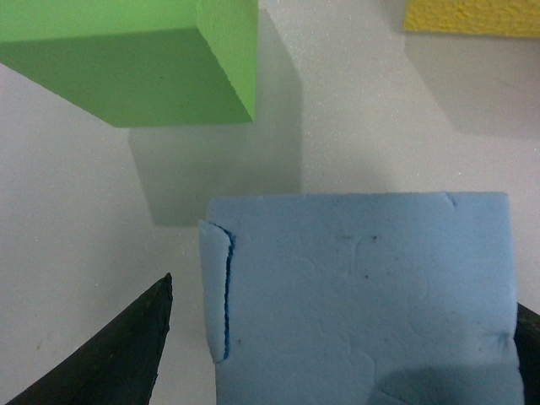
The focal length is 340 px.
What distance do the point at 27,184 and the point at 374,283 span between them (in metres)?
0.175

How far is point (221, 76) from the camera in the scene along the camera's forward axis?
10.7 cm

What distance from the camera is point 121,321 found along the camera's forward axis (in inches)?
3.12

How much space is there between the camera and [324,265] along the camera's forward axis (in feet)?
0.230

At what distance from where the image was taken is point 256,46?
0.156 metres

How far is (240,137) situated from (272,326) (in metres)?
0.101

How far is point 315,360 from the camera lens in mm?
68

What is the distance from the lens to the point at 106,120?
0.479ft

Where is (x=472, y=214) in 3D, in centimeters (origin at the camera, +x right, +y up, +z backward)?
(4.1, -0.2, -6.8)

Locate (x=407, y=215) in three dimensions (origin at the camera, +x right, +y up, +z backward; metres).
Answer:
(0.028, -0.002, -0.069)

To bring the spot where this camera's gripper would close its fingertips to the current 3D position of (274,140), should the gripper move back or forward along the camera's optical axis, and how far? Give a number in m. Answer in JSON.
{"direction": "forward", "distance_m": 0.050}

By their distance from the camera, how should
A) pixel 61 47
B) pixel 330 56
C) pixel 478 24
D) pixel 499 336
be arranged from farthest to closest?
pixel 330 56
pixel 478 24
pixel 61 47
pixel 499 336

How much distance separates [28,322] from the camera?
158 millimetres

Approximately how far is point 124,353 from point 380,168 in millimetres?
115

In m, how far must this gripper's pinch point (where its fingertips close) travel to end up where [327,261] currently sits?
0.033

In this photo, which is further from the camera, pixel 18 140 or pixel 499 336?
pixel 18 140

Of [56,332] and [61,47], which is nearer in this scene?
[61,47]

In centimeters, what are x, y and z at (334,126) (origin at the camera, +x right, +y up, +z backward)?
(2.8, 3.5, -14.7)

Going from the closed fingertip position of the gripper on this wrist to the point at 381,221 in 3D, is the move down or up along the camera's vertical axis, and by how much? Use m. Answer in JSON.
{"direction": "up", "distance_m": 0.019}

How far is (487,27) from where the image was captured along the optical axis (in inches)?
4.91

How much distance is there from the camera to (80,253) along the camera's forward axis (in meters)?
0.158

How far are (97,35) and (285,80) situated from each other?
0.085 meters

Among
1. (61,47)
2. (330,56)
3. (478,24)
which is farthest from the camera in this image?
(330,56)

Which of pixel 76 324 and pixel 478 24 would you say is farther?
pixel 76 324

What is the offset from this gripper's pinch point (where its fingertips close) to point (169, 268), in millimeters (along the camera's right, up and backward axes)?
(-53, -5, -50)

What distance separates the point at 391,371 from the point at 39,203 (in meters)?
0.172

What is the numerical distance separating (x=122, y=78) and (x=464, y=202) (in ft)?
0.342
